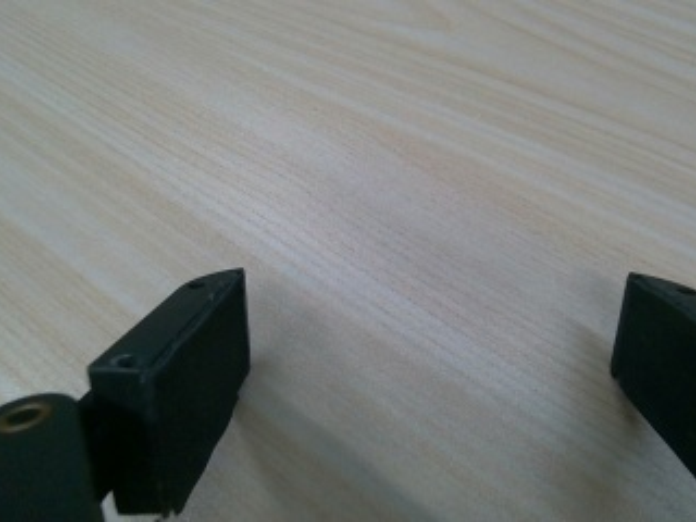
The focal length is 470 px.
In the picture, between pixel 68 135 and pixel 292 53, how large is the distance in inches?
2.85

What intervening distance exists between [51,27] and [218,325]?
153mm

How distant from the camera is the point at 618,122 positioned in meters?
0.133

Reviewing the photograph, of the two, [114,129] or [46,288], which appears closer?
[46,288]

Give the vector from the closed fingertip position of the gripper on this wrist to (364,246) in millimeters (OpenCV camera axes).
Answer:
(-13, -10, 8)

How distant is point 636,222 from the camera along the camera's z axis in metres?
0.116

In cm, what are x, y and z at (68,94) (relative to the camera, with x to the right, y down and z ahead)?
(-8.7, -5.2, 15.4)

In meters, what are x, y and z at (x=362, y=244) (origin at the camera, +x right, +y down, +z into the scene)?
(0.004, -0.004, 0.120)

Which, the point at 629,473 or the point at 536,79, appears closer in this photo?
the point at 629,473

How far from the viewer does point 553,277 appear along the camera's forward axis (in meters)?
0.111

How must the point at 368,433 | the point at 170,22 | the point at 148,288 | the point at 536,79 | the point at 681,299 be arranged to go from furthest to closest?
the point at 170,22, the point at 536,79, the point at 148,288, the point at 368,433, the point at 681,299

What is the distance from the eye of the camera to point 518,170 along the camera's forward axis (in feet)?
0.418

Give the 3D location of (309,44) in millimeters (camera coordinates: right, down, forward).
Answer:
(-12, -72, 158)

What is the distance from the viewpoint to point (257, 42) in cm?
16.0

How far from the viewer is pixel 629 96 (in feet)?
0.451

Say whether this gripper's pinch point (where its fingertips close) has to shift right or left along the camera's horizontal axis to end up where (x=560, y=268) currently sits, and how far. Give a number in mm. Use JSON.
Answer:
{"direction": "right", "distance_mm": 35}

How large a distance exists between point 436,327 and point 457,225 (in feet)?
0.094

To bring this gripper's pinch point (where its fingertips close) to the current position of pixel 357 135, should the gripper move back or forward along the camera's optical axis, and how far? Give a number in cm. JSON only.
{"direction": "forward", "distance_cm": 2.6}

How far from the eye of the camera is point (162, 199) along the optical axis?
0.433ft

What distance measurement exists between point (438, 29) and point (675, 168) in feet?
0.286

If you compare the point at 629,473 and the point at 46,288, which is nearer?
the point at 629,473

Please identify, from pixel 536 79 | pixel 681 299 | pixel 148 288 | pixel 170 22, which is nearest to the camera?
pixel 681 299

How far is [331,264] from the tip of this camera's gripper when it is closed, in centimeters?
2.3

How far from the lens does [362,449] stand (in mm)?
98

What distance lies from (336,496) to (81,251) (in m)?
0.088

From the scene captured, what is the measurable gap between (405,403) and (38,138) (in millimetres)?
131

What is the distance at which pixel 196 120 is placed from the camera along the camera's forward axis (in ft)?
0.475
